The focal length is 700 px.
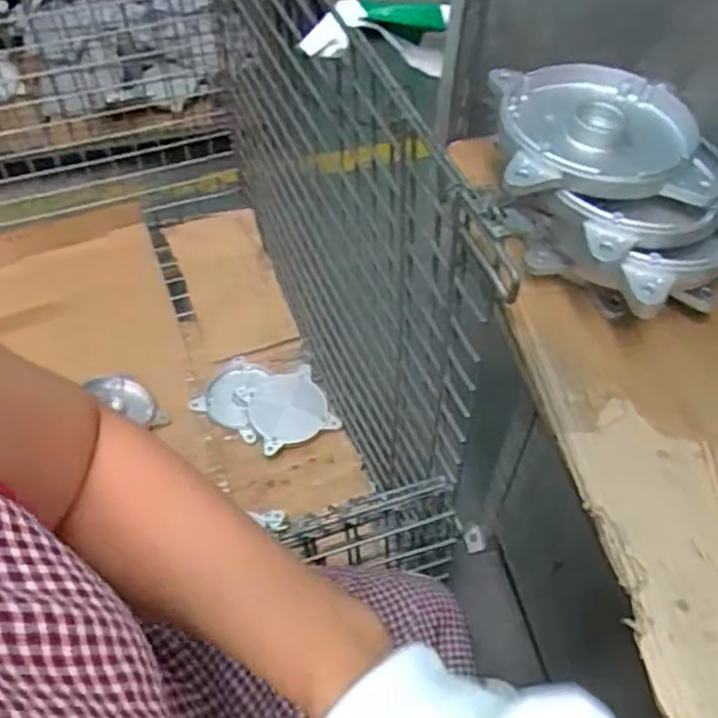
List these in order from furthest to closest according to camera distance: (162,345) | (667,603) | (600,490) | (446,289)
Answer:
1. (162,345)
2. (446,289)
3. (600,490)
4. (667,603)

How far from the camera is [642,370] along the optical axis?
0.515 metres

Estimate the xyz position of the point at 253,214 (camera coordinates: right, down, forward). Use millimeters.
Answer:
(-223, -306, 1497)

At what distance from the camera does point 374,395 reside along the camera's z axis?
3.291 ft

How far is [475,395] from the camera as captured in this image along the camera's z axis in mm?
1208

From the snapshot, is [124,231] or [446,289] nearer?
[446,289]

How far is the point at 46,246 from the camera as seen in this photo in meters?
1.476

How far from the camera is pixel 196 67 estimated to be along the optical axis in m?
1.507

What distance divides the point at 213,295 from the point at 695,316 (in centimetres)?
116.4

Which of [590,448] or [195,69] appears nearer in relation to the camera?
[590,448]

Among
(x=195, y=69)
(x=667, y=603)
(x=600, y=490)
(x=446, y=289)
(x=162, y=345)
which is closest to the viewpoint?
(x=667, y=603)

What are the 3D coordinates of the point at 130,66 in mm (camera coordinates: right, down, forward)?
(-439, -563, 1360)

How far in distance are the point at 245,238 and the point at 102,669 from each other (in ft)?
4.424

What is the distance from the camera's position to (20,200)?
4.588ft

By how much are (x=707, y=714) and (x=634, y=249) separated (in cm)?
28.1

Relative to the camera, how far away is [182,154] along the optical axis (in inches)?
56.53

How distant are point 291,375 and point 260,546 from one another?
0.929 metres

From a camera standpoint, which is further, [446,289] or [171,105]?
[171,105]

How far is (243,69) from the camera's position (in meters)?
1.303

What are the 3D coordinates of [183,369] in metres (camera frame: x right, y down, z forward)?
(-0.336, 0.021, 1.352)

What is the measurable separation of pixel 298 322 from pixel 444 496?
67.8 centimetres

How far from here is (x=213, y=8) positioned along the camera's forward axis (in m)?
1.217

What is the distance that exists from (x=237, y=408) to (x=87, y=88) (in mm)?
743
